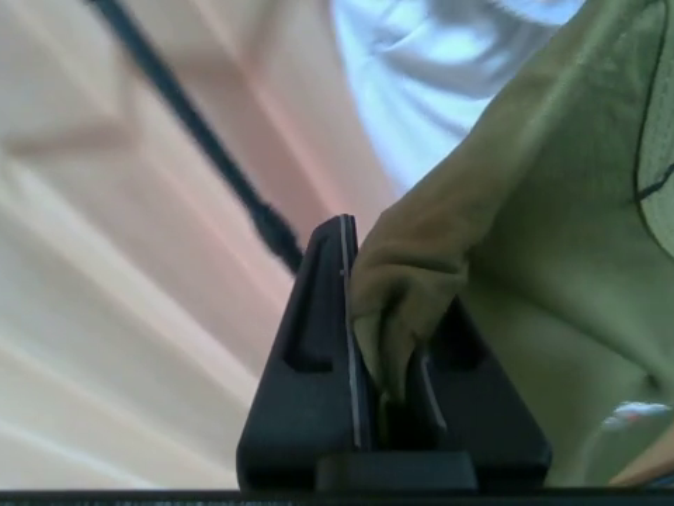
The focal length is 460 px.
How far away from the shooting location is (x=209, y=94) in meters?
0.555

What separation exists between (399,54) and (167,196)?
0.376 m

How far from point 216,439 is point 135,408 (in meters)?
0.210

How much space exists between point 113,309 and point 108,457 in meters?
0.400

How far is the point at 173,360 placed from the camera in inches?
32.54

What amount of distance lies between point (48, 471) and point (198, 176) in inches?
27.34

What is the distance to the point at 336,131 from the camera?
0.611 meters

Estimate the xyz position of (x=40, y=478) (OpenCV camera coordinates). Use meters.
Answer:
(-0.588, 0.446, 0.896)

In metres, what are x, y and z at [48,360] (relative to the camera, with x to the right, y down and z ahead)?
(-0.471, 0.175, 0.740)

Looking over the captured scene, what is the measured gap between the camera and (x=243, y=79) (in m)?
0.589

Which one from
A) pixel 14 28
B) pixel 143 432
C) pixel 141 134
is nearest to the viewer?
pixel 14 28

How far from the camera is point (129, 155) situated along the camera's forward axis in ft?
1.958

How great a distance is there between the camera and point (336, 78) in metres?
0.542

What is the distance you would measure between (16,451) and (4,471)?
57 millimetres

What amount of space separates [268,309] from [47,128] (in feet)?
1.478

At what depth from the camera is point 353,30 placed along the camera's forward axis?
0.491 meters

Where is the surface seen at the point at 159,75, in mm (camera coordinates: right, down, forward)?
(-134, -134, 345)

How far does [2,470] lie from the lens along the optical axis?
84.5 cm

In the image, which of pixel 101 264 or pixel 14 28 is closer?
pixel 14 28

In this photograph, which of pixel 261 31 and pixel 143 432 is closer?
pixel 261 31

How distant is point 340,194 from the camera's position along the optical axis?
71.3cm

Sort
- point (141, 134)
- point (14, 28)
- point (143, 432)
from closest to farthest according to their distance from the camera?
1. point (14, 28)
2. point (141, 134)
3. point (143, 432)

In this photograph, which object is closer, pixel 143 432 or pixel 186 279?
pixel 186 279
